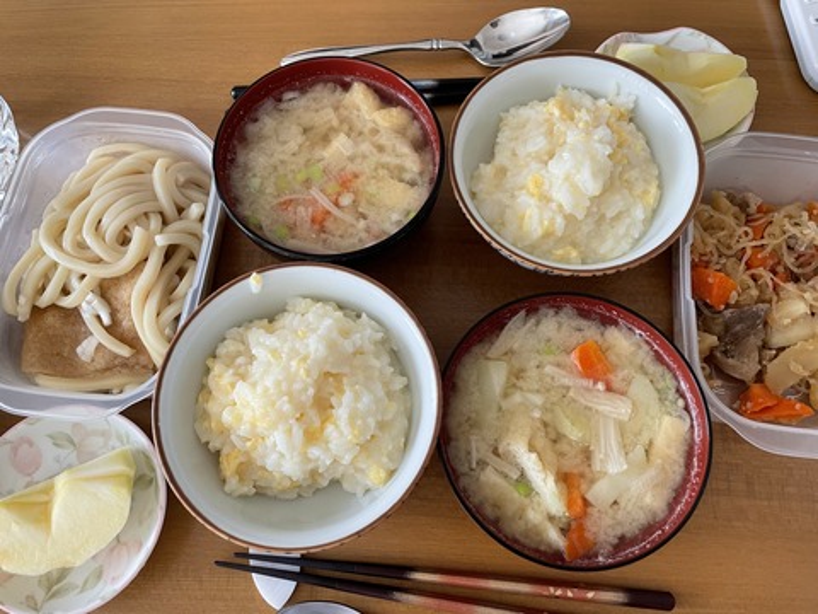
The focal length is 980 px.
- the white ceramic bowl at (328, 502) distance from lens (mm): 428
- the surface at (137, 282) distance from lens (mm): 480
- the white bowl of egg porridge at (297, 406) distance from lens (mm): 410
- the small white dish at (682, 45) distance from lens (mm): 527
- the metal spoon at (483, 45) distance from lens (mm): 537
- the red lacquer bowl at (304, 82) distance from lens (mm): 492
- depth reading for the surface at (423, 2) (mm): 560
